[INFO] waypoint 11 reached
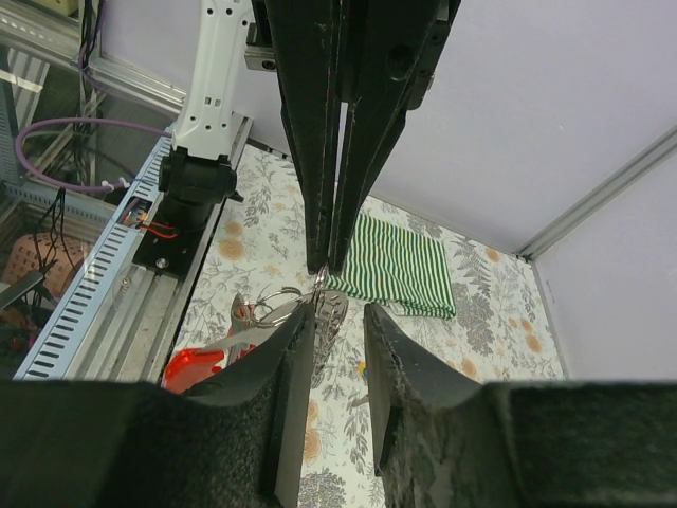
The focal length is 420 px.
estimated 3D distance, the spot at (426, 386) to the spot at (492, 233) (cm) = 99.5
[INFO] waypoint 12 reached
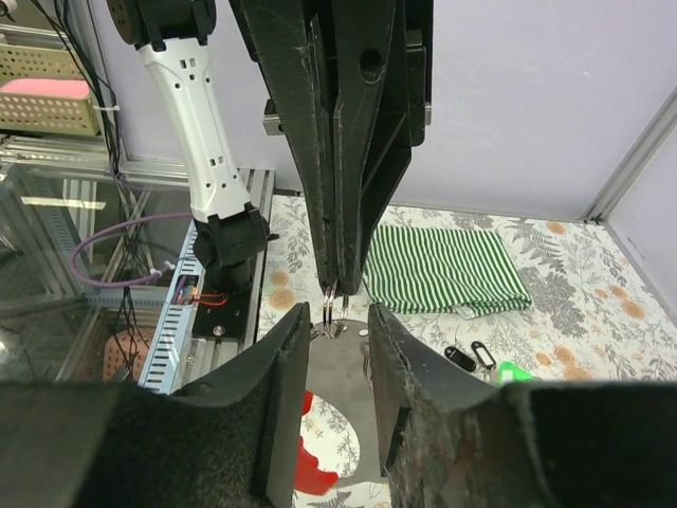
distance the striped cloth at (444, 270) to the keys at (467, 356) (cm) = 16.3
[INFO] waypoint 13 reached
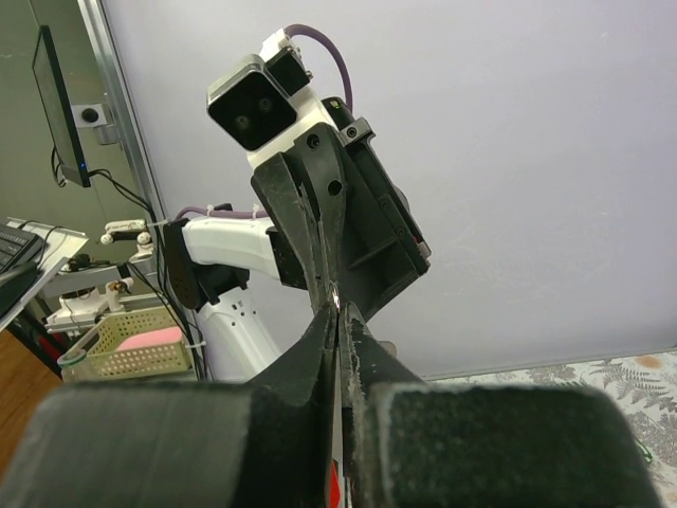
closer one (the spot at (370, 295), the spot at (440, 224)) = spot at (370, 295)
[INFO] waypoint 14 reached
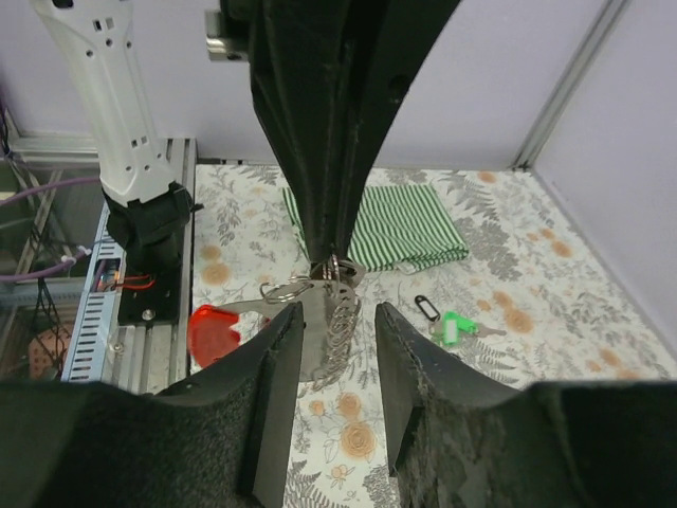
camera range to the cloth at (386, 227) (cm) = 68.9
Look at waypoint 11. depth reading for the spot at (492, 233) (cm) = 100.4
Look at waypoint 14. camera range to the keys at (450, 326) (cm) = 56.9
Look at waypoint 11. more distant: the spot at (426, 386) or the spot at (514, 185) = spot at (514, 185)
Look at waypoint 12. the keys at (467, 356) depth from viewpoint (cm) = 58.7
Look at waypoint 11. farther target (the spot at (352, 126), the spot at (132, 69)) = spot at (132, 69)
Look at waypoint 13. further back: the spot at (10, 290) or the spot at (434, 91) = spot at (434, 91)
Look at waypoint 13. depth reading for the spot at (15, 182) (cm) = 259.8
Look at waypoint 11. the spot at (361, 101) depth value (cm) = 12.4
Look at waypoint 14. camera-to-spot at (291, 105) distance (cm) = 12.6
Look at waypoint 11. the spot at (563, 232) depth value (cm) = 95.4
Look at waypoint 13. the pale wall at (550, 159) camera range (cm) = 73.6
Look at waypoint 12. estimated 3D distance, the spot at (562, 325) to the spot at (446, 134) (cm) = 40.0
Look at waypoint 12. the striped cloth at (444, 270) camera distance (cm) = 69.6
